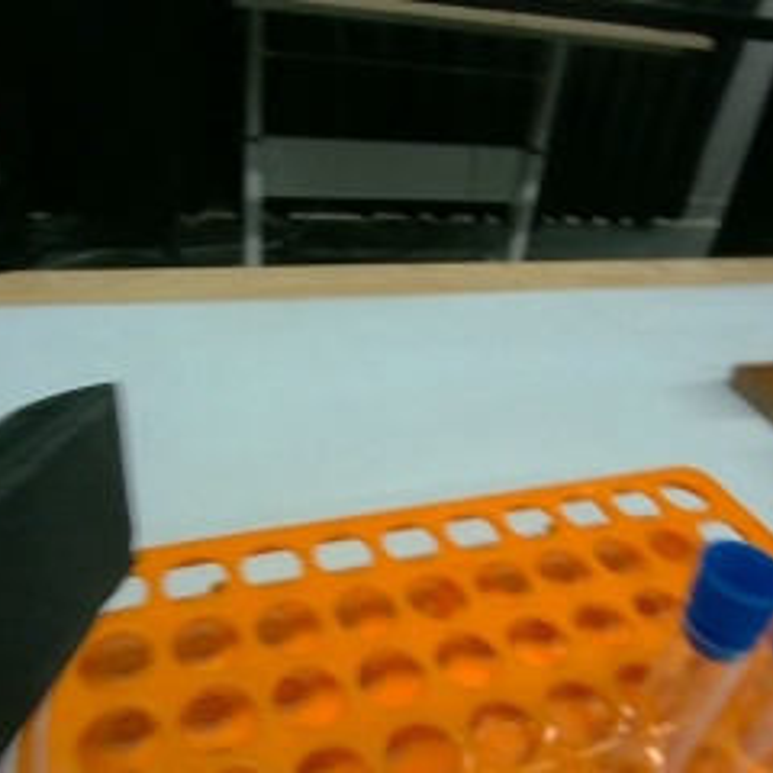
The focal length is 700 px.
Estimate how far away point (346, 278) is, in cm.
55.8
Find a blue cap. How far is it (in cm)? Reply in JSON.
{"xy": [723, 636], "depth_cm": 13.5}
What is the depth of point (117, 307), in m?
0.432
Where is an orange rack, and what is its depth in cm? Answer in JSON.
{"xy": [426, 639], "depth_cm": 19.6}
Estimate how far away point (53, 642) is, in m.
0.071
